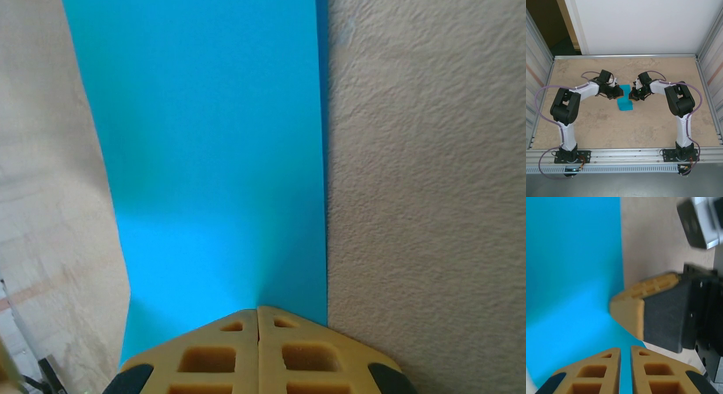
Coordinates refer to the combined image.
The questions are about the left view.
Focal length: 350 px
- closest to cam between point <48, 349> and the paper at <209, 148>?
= paper at <209, 148>
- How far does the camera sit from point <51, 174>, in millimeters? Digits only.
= 187
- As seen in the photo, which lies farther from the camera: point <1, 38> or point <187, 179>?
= point <1, 38>
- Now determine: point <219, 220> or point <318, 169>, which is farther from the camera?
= point <219, 220>
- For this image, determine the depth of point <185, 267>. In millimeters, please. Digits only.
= 112
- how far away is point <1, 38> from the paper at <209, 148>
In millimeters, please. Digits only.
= 166
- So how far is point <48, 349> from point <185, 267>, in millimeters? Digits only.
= 464
